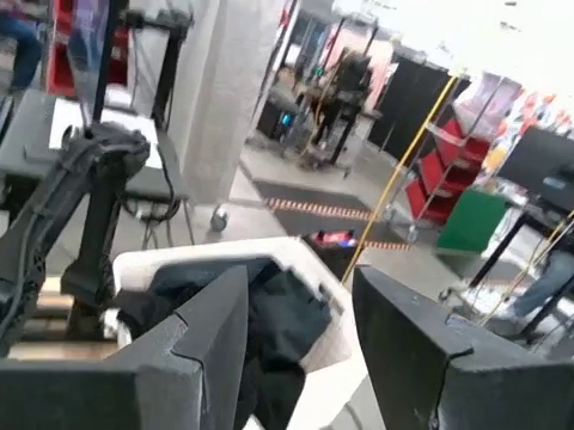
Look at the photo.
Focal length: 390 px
1. Please estimate how far the spot at pixel x=511, y=88 lies from the spot at pixel x=136, y=126. Use m.
3.32
2. Judging by depth only, is the spot at pixel x=533, y=170 nearer to the viewer than the spot at pixel x=243, y=68?
Nope.
3. So how far away from us is the spot at pixel x=136, y=126 in this picture in m?
1.22
4. farther from camera: the spot at pixel x=254, y=226 or the spot at pixel x=157, y=141?
spot at pixel x=254, y=226
5. Can you see whether the spot at pixel x=511, y=88 or the spot at pixel x=261, y=154 is farther from the camera?
spot at pixel x=261, y=154
6. I want to know how far the spot at pixel x=157, y=141 is from the spot at pixel x=533, y=170. Use m.
2.55
7. What is the Euclidean distance between the spot at pixel x=243, y=68 and the spot at pixel x=254, y=226 in m?
1.16
